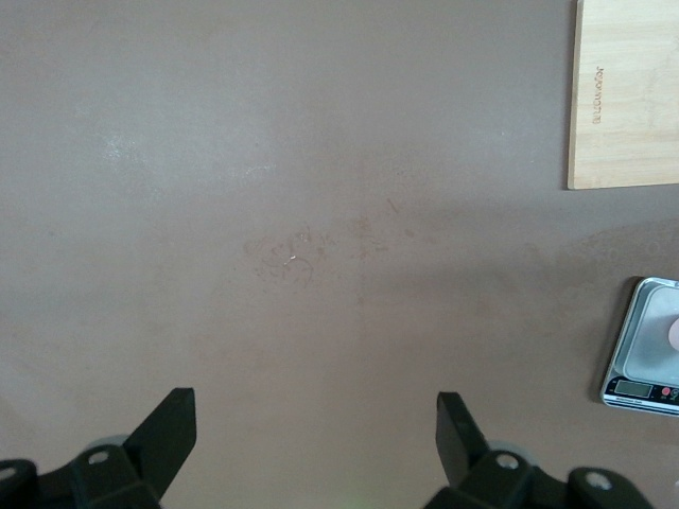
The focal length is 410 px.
### Checking: how far is the spot at pixel x=73, y=382 from my camera right now, in cm? Return JSON.
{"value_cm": 60.1}

### Looking at this photo, what's the depth of the spot at pixel x=323, y=55, in cm? Return JSON.
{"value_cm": 52.2}

### What's the depth of the spot at pixel x=469, y=304 in this frame, in cm? Return JSON.
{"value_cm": 59.7}

### depth from camera for the spot at pixel x=413, y=155
Report lengths in cm. Return JSON.
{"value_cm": 55.0}

### I need the actual distance from the spot at pixel x=73, y=382 to the spot at pixel x=636, y=168, not the on-screen one. Report lengths in cm. Return JSON.
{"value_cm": 85.2}

### From the spot at pixel x=242, y=400, how far is the spot at pixel x=386, y=185, in cm? Return JSON.
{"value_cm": 38.1}

